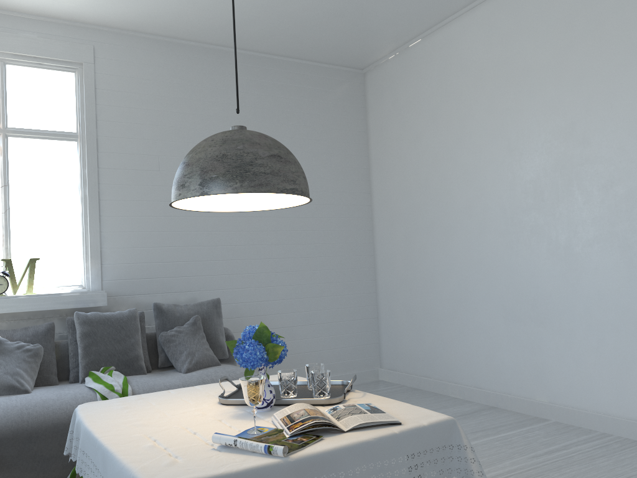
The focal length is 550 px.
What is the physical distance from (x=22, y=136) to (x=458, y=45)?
407cm

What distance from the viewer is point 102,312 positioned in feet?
16.4

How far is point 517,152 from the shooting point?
4.70 meters

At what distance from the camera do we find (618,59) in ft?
12.9

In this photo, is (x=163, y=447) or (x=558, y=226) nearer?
(x=163, y=447)

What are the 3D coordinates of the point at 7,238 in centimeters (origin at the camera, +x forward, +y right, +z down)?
(471, -266, -9)

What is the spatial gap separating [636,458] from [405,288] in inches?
114

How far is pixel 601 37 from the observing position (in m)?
4.03

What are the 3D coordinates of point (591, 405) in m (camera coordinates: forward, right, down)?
(4.16, 2.06, 1.18)

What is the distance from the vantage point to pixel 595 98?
13.4 feet

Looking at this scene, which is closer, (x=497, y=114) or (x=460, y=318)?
(x=497, y=114)

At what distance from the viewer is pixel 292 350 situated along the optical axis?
593 cm

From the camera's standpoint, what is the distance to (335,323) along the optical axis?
6221 millimetres

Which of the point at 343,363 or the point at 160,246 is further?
the point at 343,363

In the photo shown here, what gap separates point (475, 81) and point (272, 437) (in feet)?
13.8

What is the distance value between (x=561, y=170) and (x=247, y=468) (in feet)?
12.1

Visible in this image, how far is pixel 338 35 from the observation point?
220 inches

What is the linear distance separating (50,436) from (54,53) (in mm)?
3337

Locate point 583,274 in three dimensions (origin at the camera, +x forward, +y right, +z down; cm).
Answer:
(419, 202, 20)

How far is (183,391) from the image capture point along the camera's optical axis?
2.83 metres

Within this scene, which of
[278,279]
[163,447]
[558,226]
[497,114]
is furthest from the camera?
[278,279]

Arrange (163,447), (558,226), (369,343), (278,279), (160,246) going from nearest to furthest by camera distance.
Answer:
(163,447) < (558,226) < (160,246) < (278,279) < (369,343)

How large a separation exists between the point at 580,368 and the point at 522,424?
624 millimetres
